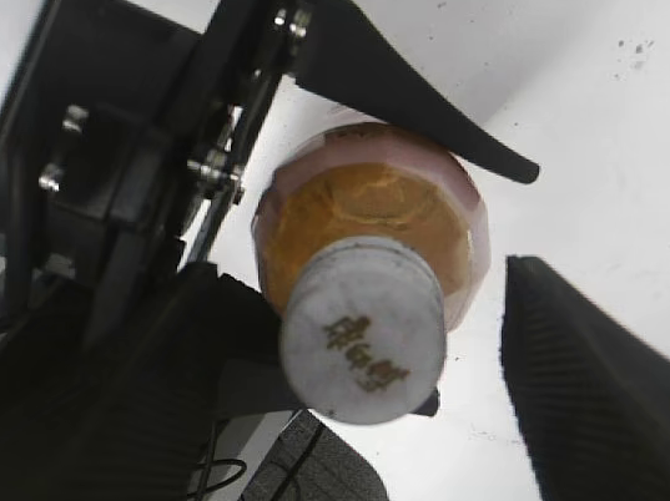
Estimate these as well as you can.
Query: Tell me the end-effector-frame translation to the bottle seen at (364, 201).
Result: Right by 0.0 inches, up by 0.5 inches, forward by 0.8 inches
